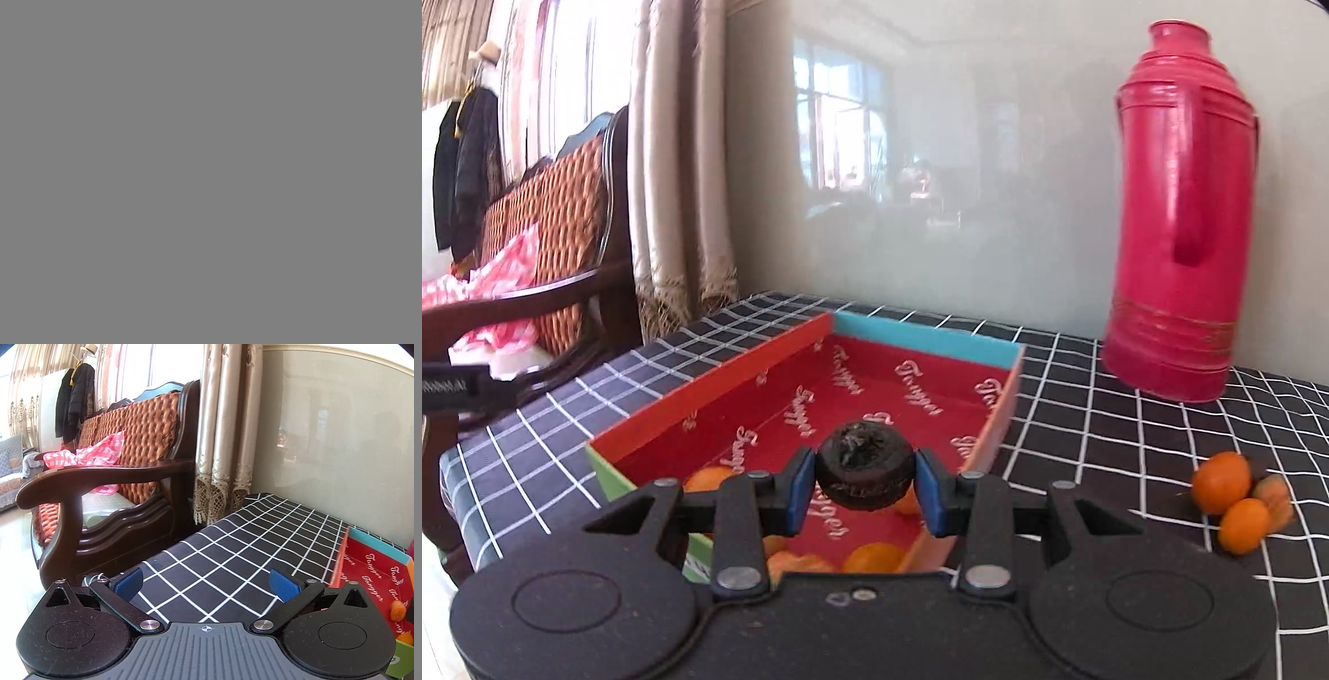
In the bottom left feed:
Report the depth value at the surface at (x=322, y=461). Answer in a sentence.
The surface at (x=322, y=461) appears at a camera distance of 46.6 cm.
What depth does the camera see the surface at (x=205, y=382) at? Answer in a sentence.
The camera sees the surface at (x=205, y=382) at a depth of 48.0 cm.
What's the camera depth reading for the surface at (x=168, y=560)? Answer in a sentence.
Looking through the camera, the surface at (x=168, y=560) is about 26.5 cm away.
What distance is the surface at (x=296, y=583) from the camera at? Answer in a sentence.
The distance between the lens and the surface at (x=296, y=583) is 9.7 cm.
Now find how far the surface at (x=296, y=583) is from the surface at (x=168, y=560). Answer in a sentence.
Measured point to point, the surface at (x=168, y=560) and the surface at (x=296, y=583) are 19.8 cm apart.
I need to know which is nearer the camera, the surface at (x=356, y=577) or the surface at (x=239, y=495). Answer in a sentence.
Looking at the surface at (x=356, y=577) and the surface at (x=239, y=495), what sits nearer the lens is the surface at (x=356, y=577).
